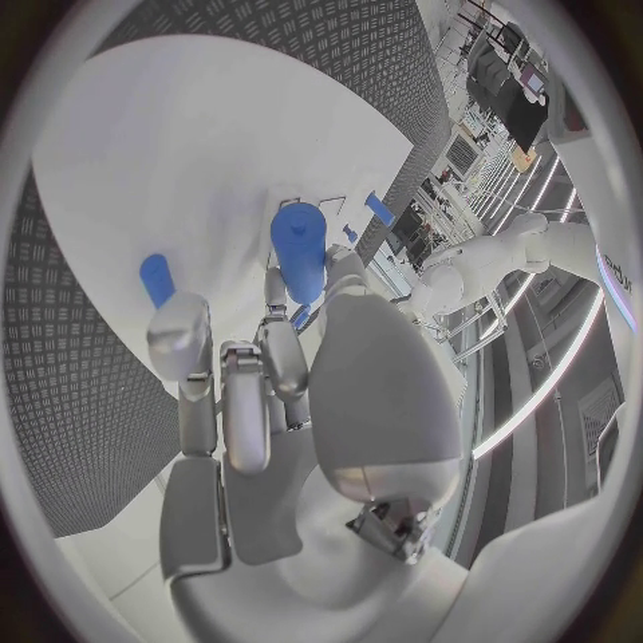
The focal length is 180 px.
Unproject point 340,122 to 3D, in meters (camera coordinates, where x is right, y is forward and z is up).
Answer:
(0.019, 0.101, 0.117)

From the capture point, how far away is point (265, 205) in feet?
0.356

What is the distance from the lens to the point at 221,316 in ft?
0.503

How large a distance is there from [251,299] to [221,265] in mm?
63

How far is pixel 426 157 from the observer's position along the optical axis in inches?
12.82

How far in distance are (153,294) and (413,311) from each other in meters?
0.408

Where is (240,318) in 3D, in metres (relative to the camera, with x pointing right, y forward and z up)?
(-0.080, 0.183, 0.002)

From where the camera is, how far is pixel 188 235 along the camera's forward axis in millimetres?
78

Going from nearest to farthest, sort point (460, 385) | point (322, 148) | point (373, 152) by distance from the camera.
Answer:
point (322, 148) → point (373, 152) → point (460, 385)

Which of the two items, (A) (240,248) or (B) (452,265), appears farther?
(B) (452,265)

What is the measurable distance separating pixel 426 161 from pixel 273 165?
49.1 centimetres

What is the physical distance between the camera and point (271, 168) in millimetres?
92

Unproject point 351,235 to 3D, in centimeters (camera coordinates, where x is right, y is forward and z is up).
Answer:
(4.8, 22.7, 9.2)

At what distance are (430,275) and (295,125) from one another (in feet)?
1.119

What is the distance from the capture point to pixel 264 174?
0.092m

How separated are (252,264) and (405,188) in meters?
0.429

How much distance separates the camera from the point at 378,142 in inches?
5.91

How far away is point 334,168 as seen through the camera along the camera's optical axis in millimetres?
134

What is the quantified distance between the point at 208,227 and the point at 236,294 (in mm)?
70

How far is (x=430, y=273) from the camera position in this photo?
318 millimetres

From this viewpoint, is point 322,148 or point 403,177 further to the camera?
point 403,177

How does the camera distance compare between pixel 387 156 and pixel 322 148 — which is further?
pixel 387 156

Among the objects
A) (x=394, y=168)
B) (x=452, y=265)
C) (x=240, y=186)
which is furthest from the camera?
(x=452, y=265)
